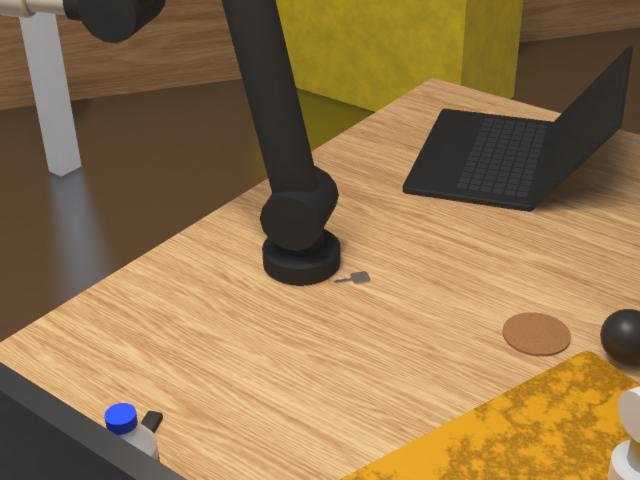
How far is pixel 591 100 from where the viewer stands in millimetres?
1575

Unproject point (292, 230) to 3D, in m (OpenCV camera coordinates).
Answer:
(-0.037, -0.013, 1.285)

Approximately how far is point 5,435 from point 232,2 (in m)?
0.62

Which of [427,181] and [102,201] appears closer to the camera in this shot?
[427,181]

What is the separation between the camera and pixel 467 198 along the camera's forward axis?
1.50 metres

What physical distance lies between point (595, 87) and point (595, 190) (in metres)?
0.20

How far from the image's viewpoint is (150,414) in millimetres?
1102

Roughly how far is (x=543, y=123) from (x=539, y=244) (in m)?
0.38

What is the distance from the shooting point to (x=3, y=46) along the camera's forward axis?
3.16 meters

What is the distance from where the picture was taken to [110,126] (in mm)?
3149

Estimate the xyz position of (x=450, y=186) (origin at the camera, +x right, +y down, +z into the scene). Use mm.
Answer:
(207, -85, 1525)

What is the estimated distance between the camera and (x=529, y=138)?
5.437 ft

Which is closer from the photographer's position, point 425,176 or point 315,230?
point 315,230

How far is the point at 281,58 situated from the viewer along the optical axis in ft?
3.91

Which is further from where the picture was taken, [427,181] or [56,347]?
[427,181]

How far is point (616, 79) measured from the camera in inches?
59.98

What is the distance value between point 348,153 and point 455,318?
1.583ft

